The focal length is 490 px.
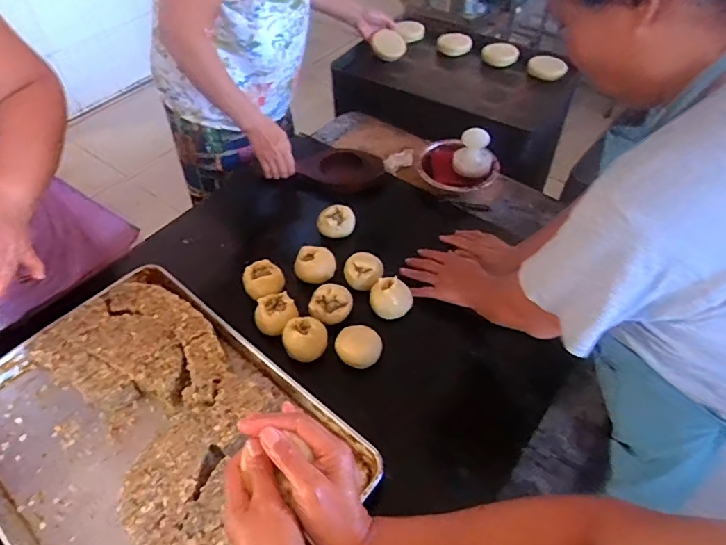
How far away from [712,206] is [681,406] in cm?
30.3

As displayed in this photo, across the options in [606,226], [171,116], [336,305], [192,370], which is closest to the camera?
[606,226]

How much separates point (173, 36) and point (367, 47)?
0.662m

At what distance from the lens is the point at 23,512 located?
693mm

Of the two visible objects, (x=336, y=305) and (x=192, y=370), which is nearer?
(x=192, y=370)

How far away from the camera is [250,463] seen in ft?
1.367

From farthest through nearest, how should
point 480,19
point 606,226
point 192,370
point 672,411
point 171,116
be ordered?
point 480,19, point 171,116, point 192,370, point 672,411, point 606,226

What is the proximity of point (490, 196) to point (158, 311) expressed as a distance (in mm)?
743

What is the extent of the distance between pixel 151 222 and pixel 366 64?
1.526 m

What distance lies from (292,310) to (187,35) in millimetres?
545

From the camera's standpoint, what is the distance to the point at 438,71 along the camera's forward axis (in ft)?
4.491

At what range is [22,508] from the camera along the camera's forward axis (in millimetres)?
696

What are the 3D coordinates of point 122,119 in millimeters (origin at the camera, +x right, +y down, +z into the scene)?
(-1096, -698, 2217)

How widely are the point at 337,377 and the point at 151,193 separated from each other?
1.931m

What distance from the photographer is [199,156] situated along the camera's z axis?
3.977 ft

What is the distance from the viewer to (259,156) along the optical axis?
106.1 cm

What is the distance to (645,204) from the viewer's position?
41.6 cm

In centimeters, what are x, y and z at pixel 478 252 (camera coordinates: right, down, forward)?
(21.9, -3.8, 92.9)

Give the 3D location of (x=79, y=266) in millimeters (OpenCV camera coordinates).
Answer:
(-564, -12, 969)

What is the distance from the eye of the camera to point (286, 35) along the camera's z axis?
1.064 m

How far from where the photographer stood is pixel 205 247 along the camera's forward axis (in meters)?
1.238

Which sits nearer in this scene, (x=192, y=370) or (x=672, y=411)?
(x=672, y=411)

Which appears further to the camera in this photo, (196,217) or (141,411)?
(196,217)
